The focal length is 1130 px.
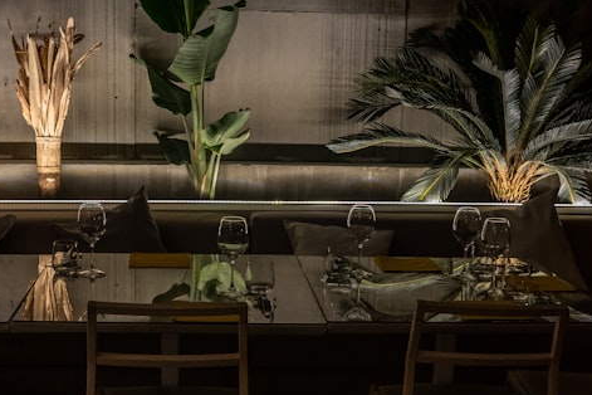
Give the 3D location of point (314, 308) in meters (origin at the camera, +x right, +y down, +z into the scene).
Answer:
(0.05, 0.31, 3.18)

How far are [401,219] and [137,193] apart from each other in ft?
3.67

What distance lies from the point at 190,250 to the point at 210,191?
0.69m

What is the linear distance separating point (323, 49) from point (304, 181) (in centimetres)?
70

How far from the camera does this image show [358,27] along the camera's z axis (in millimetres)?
5771

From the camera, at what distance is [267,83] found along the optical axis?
5798 millimetres

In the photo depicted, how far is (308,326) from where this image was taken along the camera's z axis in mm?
3011

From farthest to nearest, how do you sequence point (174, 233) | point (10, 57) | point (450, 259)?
point (10, 57)
point (174, 233)
point (450, 259)

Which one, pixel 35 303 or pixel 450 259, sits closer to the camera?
pixel 35 303

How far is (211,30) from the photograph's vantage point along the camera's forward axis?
5.10 m

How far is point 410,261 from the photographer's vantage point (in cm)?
385

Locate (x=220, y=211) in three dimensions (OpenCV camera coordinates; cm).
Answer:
(-33, 6, 498)

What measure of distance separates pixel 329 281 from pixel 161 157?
2419mm

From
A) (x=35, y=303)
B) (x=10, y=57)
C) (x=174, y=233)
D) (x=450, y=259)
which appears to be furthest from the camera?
(x=10, y=57)

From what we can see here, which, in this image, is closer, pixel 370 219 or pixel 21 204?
pixel 370 219

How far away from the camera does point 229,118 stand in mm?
5383

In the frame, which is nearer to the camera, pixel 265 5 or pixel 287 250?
pixel 287 250

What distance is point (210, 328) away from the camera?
3.01 m

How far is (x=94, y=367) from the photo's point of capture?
2.76 metres

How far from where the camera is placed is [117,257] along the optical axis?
391cm

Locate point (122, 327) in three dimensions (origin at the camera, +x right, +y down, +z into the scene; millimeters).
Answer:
(-457, 343, 2938)

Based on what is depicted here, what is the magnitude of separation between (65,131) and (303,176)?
1.24 meters

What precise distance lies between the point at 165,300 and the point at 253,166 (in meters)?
2.34
